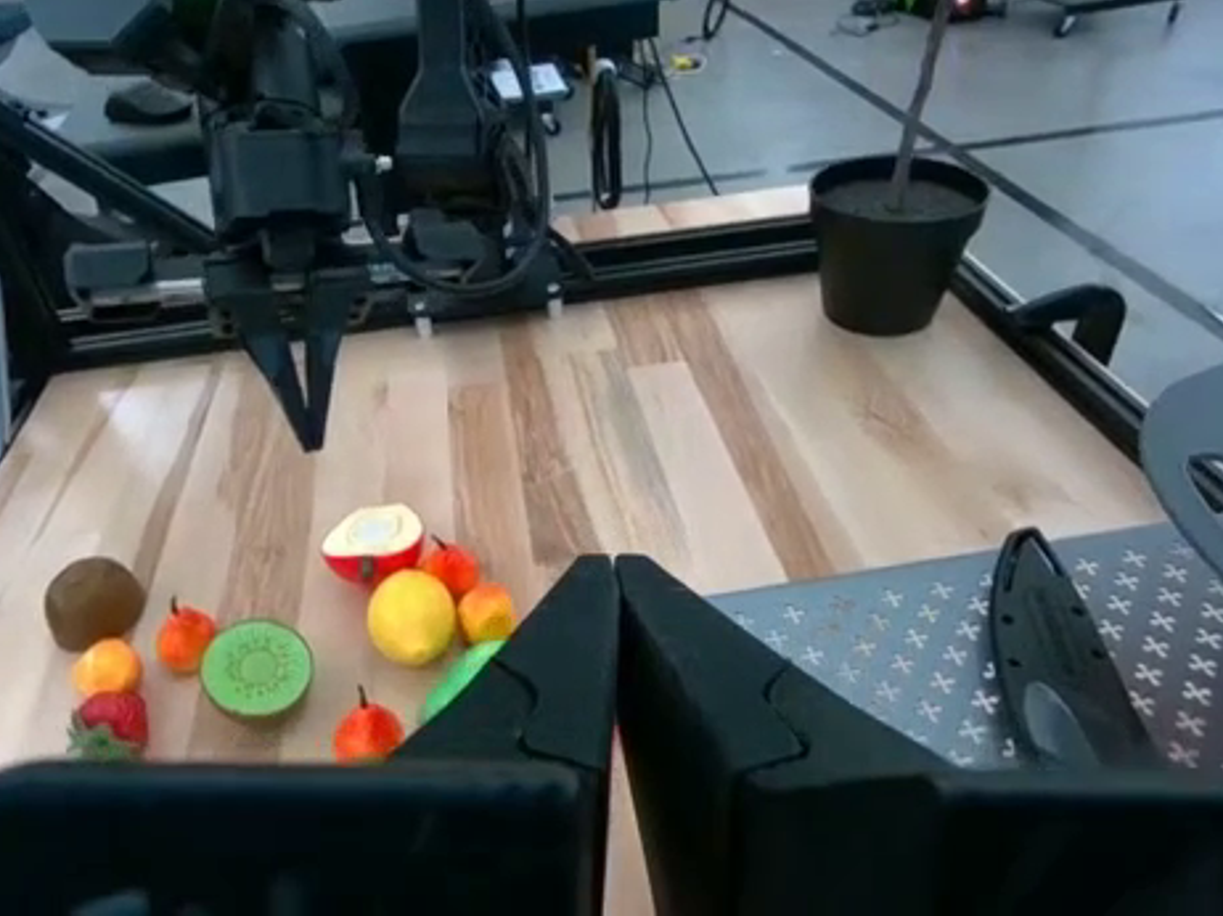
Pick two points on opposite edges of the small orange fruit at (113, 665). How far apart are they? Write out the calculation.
Real size: about 3.1 cm
Edge pixels: (71, 669), (137, 663)
Apparent size = sqrt((137 - 71)^2 + (669 - 663)^2) = 66 px
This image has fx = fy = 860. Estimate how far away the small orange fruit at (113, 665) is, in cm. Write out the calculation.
Distance from the camera = focal length * real size / apparent size = 860 * 3.1 / 66 = 40.4 cm
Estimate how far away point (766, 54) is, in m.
4.42
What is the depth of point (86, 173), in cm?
60.7
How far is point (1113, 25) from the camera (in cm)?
431.4
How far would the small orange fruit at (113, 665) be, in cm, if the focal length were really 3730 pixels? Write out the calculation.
Distance from the camera = focal length * real size / apparent size = 3730 * 3.1 / 66 = 175.2 cm
